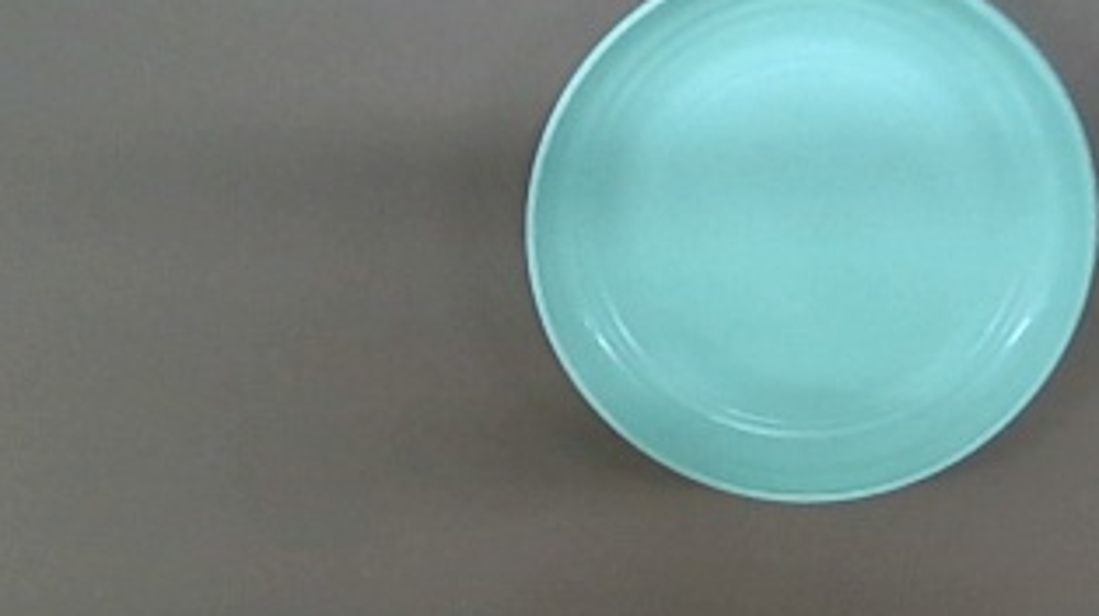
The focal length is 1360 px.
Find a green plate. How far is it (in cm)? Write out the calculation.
Pixel: (813, 180)
Endpoints: (530, 225), (1097, 225)
Apparent size = 1097 - 530 = 567 px
Real size: about 19.6 cm
Distance = focal length * real size / apparent size = 1360 * 19.6 / 567 = 47.0 cm
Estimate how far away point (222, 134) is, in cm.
47.9
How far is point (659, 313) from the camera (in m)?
0.498
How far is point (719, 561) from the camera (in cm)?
54.0
